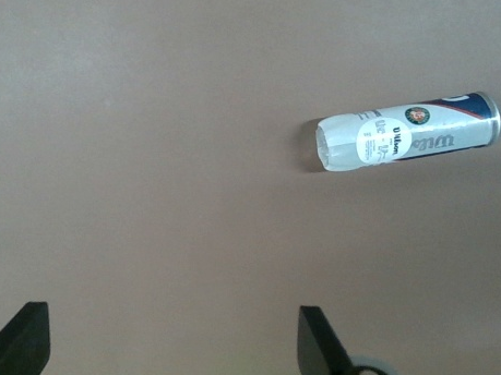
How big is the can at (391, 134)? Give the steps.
True span ≈ 22.5 cm
Endpoints: (317, 147), (500, 116)
Apparent span = √((500 - 317)² + (147 - 116)²) = 186 px
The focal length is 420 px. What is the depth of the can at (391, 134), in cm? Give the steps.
Distance = focal length × true span / apparent span = 420 × 22.5 / 186 = 50.8 cm
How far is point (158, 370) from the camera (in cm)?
68.4
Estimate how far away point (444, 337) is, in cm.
66.3
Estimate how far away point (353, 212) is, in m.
0.625
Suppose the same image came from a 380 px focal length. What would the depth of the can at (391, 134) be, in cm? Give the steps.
Distance = focal length × true span / apparent span = 380 × 22.5 / 186 = 46.0 cm
